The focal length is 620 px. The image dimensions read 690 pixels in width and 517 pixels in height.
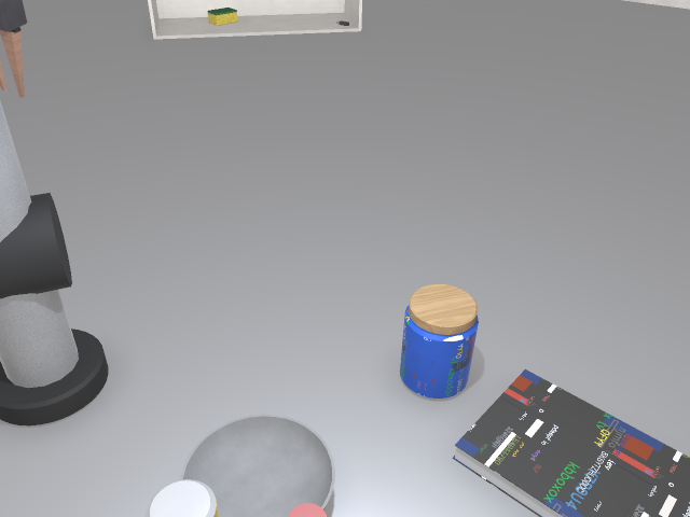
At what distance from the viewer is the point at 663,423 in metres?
0.717

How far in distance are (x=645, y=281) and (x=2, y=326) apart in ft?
2.865

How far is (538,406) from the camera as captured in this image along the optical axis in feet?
2.315

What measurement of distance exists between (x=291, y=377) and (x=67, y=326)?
268 millimetres

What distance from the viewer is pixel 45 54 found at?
1.849 meters

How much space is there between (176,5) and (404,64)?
89.9cm

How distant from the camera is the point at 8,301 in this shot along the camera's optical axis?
63.1 centimetres

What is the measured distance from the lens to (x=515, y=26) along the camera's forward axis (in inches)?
87.41

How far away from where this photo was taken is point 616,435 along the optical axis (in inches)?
26.49

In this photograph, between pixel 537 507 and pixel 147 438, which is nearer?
pixel 537 507

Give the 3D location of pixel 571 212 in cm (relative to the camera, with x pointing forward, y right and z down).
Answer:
(111.8, 41.1, -8.3)

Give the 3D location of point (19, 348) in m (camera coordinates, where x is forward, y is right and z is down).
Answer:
(0.666, -0.351, 0.097)

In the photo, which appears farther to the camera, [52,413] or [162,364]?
[162,364]

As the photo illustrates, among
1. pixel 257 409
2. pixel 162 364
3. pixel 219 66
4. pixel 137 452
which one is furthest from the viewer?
pixel 219 66

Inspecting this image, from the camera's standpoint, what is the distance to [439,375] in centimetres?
71.3

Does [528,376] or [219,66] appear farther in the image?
[219,66]

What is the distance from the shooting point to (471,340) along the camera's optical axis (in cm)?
70.2

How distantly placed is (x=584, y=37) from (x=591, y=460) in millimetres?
1849

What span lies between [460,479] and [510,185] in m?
0.696

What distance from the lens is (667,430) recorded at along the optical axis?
0.709m

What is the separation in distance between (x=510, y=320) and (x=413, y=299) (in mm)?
220

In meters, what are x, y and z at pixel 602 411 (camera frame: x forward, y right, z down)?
(0.701, 0.292, 0.174)

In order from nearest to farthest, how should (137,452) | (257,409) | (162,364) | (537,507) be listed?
(537,507) → (137,452) → (257,409) → (162,364)
